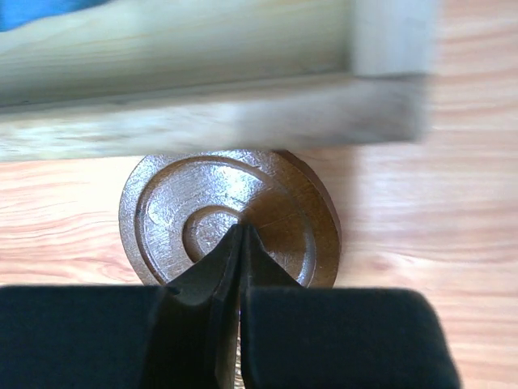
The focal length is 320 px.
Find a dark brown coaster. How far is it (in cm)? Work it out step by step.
Pixel: (182, 200)
Opposite edges: (119, 215), (337, 218)
Apparent size = √((337 − 119)² + (218 − 215)²) = 218 px
Physical size ≈ 10.7 cm
Depth = focal length × physical size ÷ apparent size = 320 × 10.7 ÷ 218 = 15.7 cm
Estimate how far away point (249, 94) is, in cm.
7.8
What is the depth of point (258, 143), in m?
0.081
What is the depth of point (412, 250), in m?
0.139
